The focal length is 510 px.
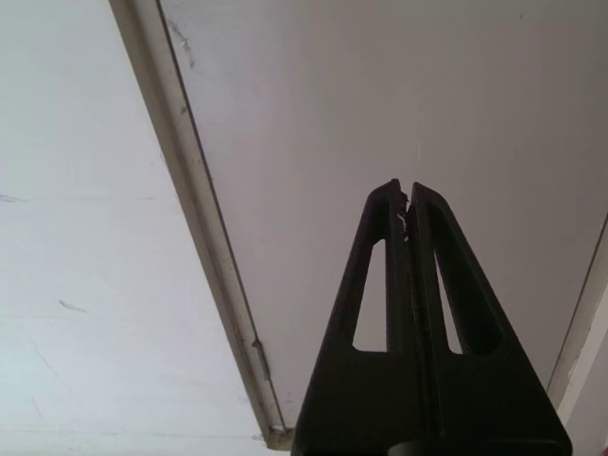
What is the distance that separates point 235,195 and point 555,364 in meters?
0.602

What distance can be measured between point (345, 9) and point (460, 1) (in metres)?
0.111

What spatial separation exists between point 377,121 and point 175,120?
23.2 centimetres

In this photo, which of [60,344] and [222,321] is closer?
[222,321]

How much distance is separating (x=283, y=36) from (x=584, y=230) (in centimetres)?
44.8

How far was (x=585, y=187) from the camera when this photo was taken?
0.592 metres

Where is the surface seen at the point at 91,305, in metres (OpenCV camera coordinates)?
(-0.319, 0.118, 0.818)

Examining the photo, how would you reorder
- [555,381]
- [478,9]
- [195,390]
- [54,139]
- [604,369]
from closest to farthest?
[478,9] → [54,139] → [604,369] → [555,381] → [195,390]

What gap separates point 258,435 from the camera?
3.423 ft

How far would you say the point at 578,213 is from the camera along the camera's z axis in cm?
61.8

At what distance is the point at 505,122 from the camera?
21.66 inches

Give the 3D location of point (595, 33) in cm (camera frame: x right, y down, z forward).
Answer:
(28.9, -19.3, 47.4)

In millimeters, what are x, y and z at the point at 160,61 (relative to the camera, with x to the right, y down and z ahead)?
(-151, -178, 562)

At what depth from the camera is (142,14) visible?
1.739ft

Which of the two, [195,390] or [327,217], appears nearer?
[327,217]

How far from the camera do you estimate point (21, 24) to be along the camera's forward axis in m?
0.523

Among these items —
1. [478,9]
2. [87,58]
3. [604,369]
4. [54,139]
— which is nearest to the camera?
[478,9]

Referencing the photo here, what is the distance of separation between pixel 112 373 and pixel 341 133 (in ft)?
2.078

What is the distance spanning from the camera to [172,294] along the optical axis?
2.545 ft

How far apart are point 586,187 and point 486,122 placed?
16.2cm

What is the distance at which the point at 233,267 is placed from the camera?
0.762 m

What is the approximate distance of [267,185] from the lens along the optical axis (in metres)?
0.652

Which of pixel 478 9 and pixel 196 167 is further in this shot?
pixel 196 167
